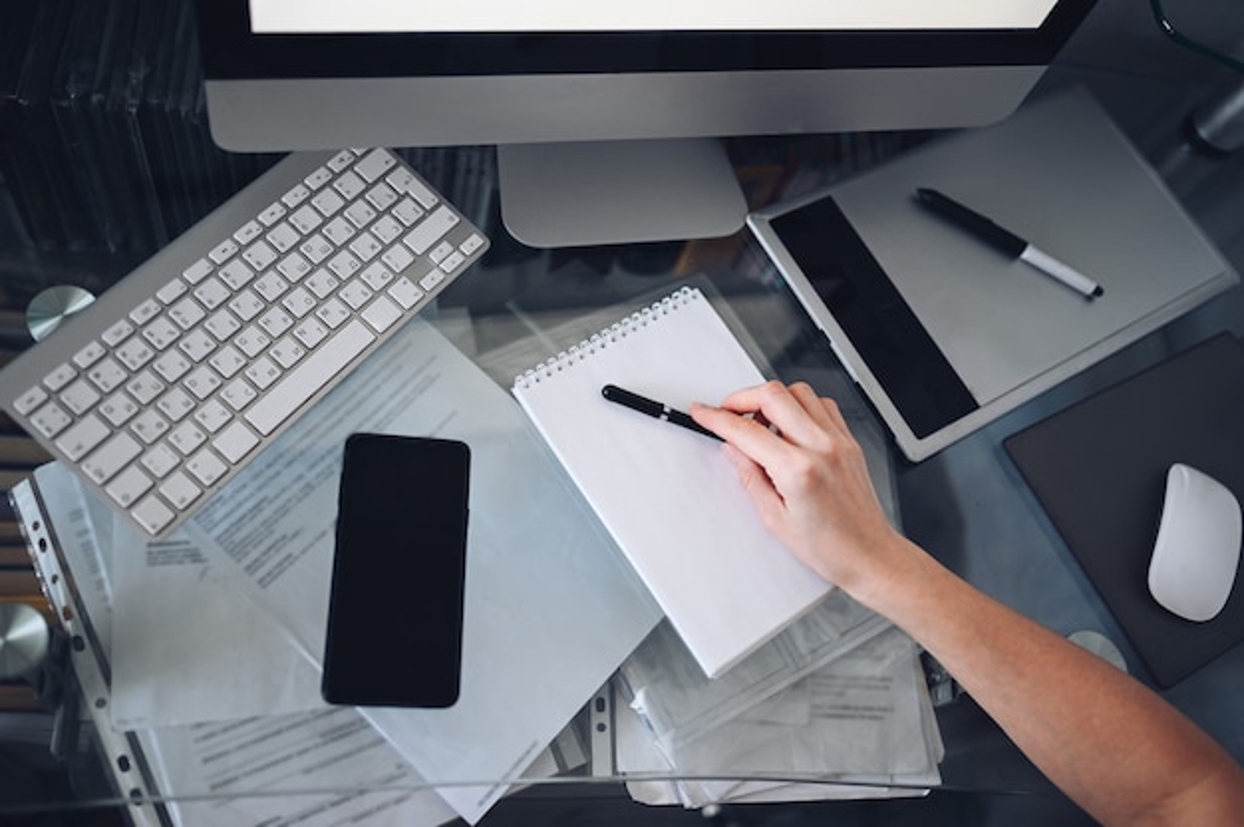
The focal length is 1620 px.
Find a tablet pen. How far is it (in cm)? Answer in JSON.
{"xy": [1006, 241], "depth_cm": 111.2}
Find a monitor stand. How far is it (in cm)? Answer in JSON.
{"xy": [619, 191], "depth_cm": 110.0}
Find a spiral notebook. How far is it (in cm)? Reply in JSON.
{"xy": [672, 476], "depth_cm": 99.4}
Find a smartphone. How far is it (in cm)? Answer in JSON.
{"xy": [398, 573], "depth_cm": 96.6}
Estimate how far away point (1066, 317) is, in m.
1.103
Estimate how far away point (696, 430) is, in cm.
100.3
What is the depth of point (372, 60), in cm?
91.5
